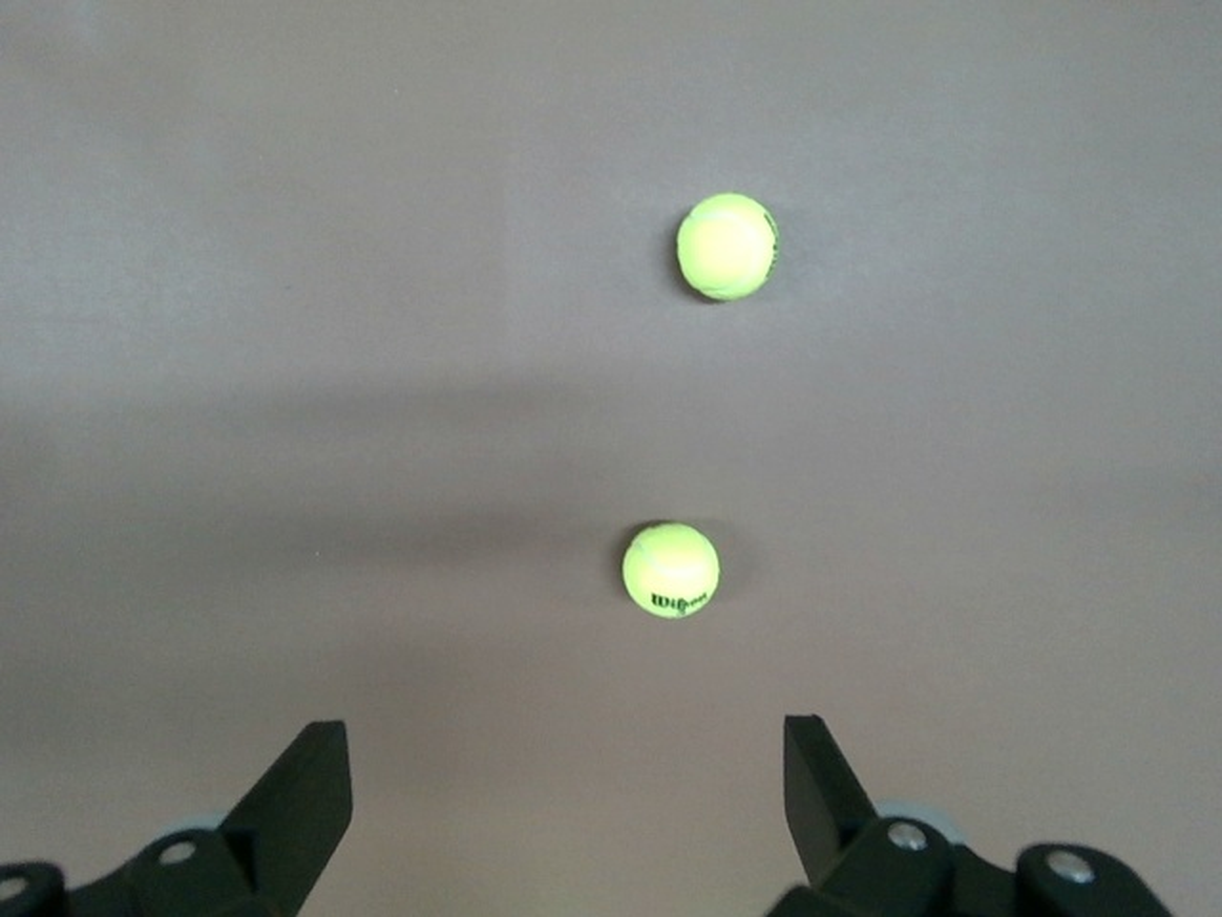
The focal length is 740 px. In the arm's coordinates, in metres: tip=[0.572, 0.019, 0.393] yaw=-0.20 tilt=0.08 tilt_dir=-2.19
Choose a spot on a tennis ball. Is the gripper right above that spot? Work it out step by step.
Tennis ball: pixel (728, 234)
Spot straight below the gripper: (613, 442)
Offset right in the picture: about 0.074 m
Offset up in the picture: about 0.143 m
Picture right, in the arm's axes = (cos(yaw), sin(yaw)) = (cos(-0.20), sin(-0.20)) = (0.980, -0.199)
Picture up, in the arm's axes = (-sin(yaw), cos(yaw)) = (0.199, 0.980)
Move = offset right * picture right + offset up * picture up = 0.074 * (0.980, -0.199) + 0.143 * (0.199, 0.980) = (0.101, 0.125) m
Goal = tip + move = (0.572, 0.019) + (0.101, 0.125) = (0.673, 0.144) m
Distance to move = sqrt(0.101^2 + 0.125^2) = 0.161 m
Lined up (within 0.02 m)? 0.161 >= 0.02, so no
